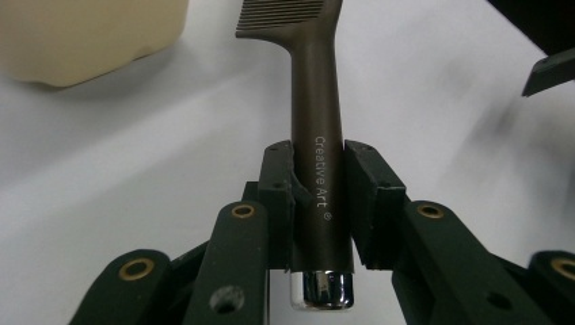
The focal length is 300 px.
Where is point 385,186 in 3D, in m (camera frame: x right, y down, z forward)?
(0.024, 0.006, 0.072)

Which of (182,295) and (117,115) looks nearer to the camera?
(182,295)

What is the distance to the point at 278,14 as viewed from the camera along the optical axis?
0.129m

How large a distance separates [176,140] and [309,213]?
82 millimetres

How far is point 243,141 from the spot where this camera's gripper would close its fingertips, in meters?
0.052

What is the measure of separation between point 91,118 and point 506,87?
339 millimetres

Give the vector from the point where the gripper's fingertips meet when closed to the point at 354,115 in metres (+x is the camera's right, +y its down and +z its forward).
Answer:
(0.033, -0.032, 0.077)

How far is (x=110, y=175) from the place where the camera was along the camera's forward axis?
0.120 metres

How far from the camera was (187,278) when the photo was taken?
0.065 m

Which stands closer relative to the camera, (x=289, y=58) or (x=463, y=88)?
(x=289, y=58)

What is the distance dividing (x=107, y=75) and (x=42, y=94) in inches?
1.04

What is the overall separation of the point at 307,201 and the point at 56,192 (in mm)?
96

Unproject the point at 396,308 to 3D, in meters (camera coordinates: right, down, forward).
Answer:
(0.054, 0.071, 0.144)

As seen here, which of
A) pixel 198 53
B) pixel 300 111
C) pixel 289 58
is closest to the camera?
pixel 300 111

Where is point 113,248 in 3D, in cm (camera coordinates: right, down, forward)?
(-6.5, 3.2, 11.0)

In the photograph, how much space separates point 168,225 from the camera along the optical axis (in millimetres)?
120

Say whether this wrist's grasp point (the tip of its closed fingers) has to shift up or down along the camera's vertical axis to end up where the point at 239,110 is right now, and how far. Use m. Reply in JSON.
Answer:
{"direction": "up", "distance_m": 0.030}

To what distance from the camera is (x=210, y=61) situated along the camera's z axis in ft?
0.537

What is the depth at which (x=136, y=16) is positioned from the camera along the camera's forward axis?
0.114 meters

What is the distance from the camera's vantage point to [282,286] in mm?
128

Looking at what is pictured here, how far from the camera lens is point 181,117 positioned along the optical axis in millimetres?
143

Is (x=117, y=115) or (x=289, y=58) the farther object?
(x=289, y=58)

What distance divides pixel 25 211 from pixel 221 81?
102 mm

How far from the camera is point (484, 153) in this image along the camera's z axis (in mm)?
225

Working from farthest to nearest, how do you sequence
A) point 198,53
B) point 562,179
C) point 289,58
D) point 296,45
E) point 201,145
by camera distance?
1. point 562,179
2. point 289,58
3. point 198,53
4. point 201,145
5. point 296,45

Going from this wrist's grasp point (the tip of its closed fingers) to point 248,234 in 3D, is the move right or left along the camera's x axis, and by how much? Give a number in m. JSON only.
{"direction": "left", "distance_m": 0.018}
